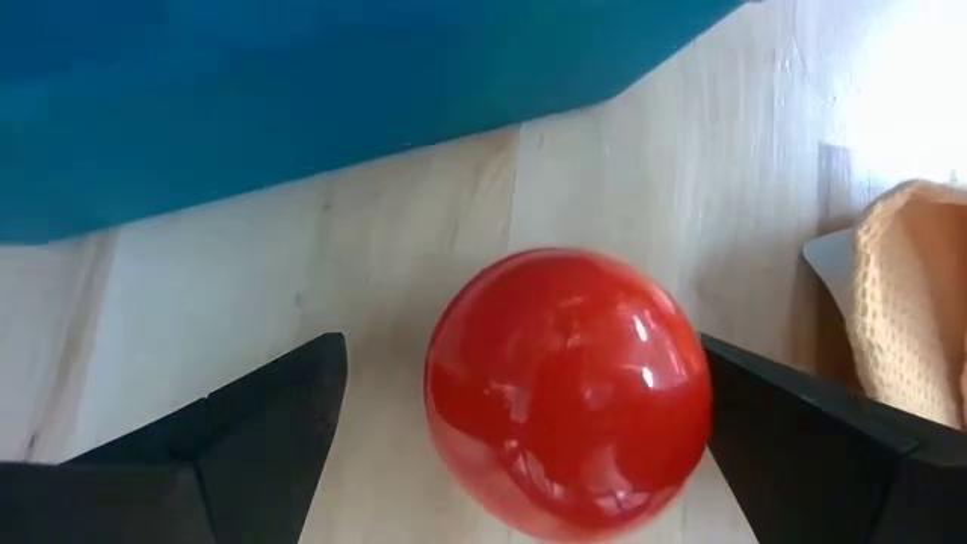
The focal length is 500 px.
The teal container at (183, 103) lies roughly 3.1 inches from the fingertips.
From where the picture was taken, the red ball at (568, 386) is about 3.1 inches away.
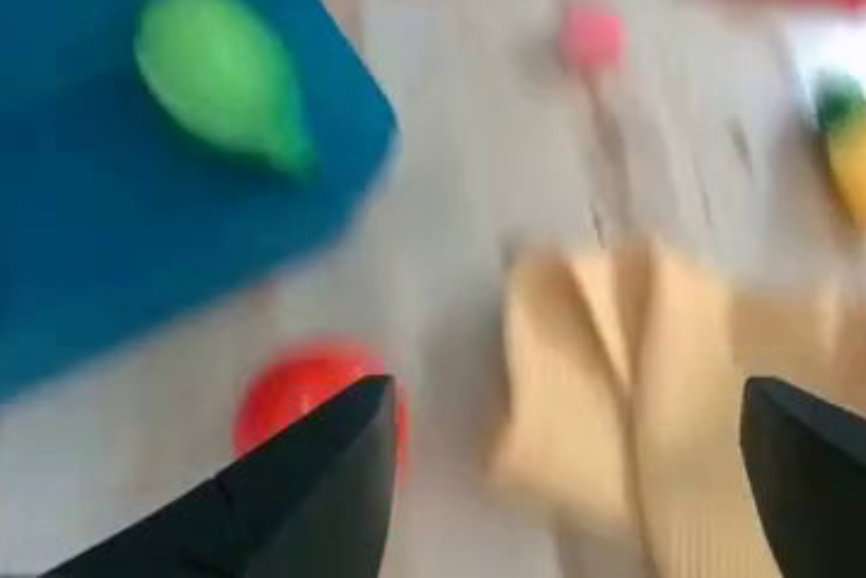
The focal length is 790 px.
The green bumpy toy fruit at (216, 64) lies roughly 8.6 inches from the fingertips.
